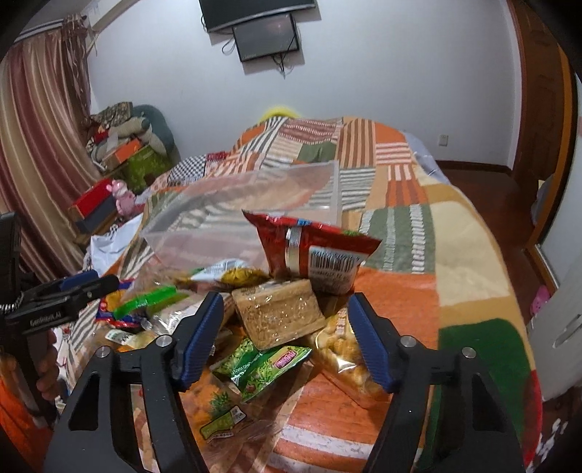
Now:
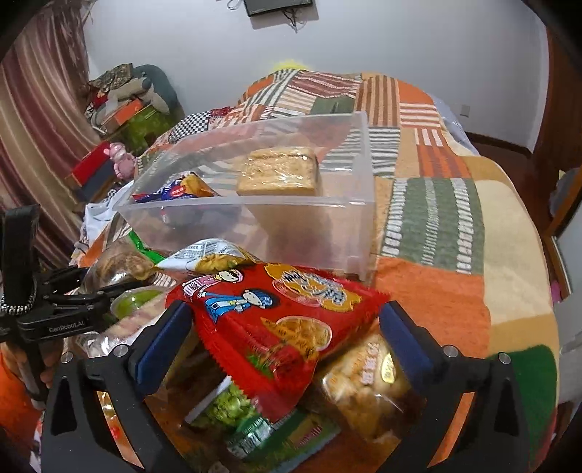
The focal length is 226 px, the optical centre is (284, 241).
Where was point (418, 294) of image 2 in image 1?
[380, 290]
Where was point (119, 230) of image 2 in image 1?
[134, 258]
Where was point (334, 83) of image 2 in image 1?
[319, 129]
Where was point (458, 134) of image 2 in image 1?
[429, 165]
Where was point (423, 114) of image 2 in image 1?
[396, 152]
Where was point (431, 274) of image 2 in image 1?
[391, 277]
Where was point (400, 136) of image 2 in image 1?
[375, 174]
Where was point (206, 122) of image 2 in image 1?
[202, 166]
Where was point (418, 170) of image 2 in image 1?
[384, 202]
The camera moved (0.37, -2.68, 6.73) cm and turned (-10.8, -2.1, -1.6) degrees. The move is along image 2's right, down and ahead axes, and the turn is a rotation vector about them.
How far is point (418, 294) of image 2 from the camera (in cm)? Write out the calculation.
Match in image 1: (380, 290)
Lens distortion: too large to triangulate
Depth by eye ≈ 14.3 cm
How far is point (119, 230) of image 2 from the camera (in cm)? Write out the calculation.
Match in image 1: (134, 258)
Lens distortion: too large to triangulate
Depth by eye ≈ 31.6 cm
